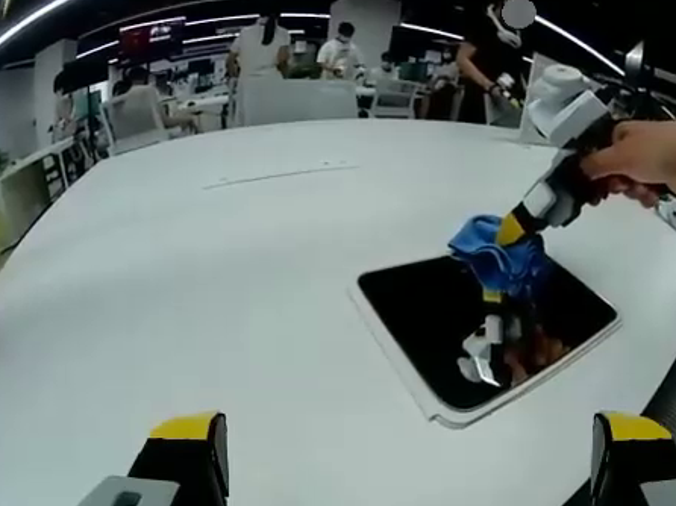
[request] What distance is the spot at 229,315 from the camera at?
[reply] 26.8 centimeters
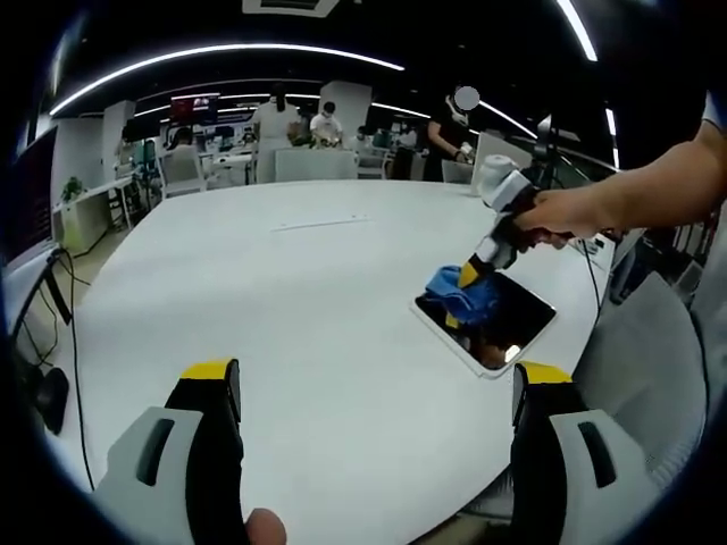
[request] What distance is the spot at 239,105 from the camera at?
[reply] 356.1 centimeters
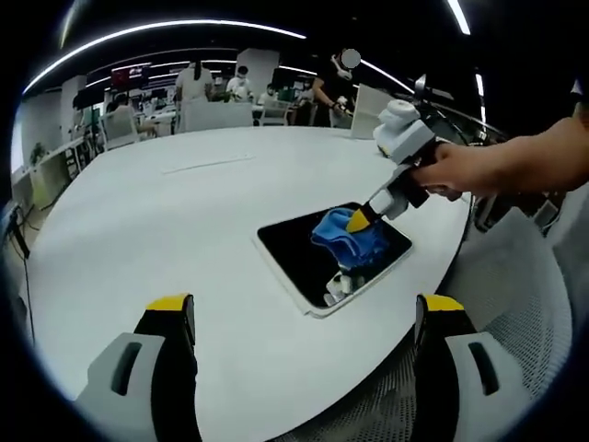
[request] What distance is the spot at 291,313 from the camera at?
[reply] 19.6 centimeters
